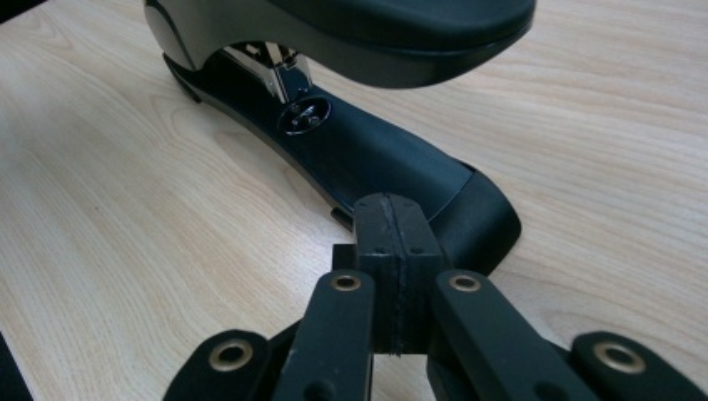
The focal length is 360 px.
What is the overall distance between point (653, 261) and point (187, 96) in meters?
0.25

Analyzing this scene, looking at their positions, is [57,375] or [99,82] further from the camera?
[99,82]

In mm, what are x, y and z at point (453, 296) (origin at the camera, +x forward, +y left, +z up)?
(61, -17, -16)

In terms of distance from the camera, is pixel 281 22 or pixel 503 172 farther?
pixel 503 172

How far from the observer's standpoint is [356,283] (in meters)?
0.06

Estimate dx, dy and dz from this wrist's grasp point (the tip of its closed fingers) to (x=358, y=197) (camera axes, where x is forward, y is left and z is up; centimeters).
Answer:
(3.3, 0.7, 0.7)

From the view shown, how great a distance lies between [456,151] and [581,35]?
0.366 feet

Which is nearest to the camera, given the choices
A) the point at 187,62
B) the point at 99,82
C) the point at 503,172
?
the point at 503,172

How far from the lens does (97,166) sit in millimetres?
208

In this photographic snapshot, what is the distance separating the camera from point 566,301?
0.12 m

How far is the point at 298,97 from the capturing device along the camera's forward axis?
18.2cm

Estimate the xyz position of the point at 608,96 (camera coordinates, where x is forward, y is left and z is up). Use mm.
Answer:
(173, -123, 50)

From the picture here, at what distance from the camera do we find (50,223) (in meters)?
0.19

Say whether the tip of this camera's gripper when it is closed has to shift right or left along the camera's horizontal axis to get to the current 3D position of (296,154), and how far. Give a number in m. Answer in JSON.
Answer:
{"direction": "left", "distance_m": 0.035}

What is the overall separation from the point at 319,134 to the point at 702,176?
0.510ft

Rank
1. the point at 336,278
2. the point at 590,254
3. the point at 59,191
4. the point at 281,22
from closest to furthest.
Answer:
the point at 336,278 < the point at 281,22 < the point at 590,254 < the point at 59,191

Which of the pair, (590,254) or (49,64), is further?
(49,64)

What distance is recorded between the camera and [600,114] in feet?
0.55

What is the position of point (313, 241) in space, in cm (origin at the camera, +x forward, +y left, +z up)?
(15.4, 1.7, -1.7)

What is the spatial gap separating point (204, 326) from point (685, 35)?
27.0 centimetres

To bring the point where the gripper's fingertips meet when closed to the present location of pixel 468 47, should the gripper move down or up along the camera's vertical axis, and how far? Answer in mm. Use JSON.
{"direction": "up", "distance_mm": 38}

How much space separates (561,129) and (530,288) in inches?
3.21

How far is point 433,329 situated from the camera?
0.231ft

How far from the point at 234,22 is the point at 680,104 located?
19.3 cm

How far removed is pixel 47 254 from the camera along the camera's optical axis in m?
0.17

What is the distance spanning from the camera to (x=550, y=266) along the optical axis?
0.427 feet

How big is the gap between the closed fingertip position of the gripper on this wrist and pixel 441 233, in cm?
2.9
